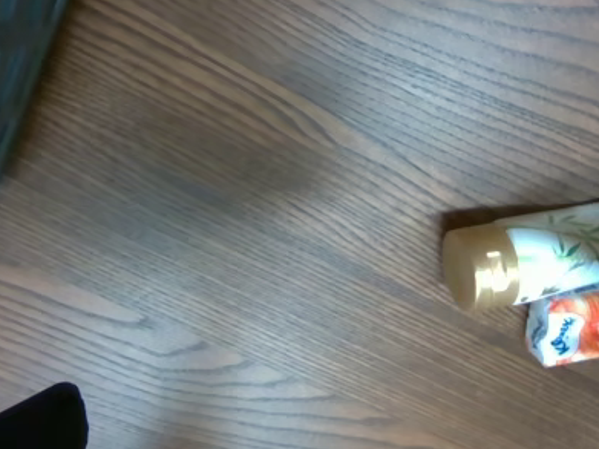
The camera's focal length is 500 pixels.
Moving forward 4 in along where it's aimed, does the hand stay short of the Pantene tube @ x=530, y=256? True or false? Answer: True.
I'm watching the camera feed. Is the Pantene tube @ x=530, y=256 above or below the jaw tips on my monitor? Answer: In the picture, the Pantene tube @ x=530, y=256 is above the jaw tips.
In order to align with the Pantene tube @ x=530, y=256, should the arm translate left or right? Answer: Right, no doubt.
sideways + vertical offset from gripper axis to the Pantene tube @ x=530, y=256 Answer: The gripper should go 4.0 in to the right and 2.1 in down.
